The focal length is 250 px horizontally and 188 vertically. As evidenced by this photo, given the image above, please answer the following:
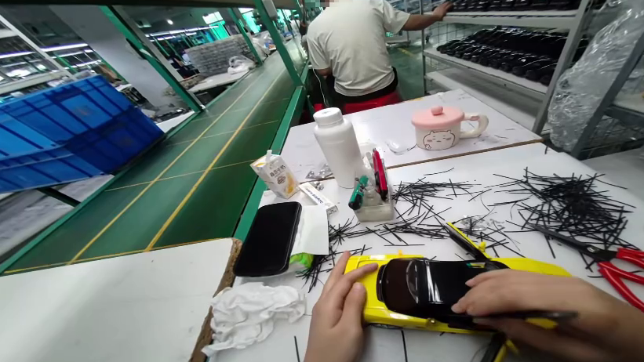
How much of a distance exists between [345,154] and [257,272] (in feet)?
0.924

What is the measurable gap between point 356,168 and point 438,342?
0.347 m

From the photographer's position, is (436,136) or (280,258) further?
(436,136)

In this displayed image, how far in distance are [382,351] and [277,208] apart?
310 mm

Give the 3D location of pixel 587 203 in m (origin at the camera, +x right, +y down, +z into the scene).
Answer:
(0.370, 0.039, 0.306)

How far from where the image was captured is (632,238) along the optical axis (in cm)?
24.7

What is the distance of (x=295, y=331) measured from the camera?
10.59 inches

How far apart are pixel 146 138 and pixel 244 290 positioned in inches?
47.01

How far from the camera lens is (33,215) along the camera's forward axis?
206.0cm

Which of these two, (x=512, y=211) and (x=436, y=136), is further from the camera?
(x=436, y=136)

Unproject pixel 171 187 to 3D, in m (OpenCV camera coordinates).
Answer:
(-0.443, 0.034, 0.798)

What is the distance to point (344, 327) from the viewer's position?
200 mm

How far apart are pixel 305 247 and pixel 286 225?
0.068 metres

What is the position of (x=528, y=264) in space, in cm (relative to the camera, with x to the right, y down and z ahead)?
(21.9, 11.6, 22.9)

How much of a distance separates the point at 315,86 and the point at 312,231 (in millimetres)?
1841

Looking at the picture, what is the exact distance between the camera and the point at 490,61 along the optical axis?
134.0 cm

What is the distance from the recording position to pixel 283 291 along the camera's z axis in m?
0.297

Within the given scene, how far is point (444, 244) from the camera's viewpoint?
31.3 cm

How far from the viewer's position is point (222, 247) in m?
0.438

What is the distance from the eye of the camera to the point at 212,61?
2.901m
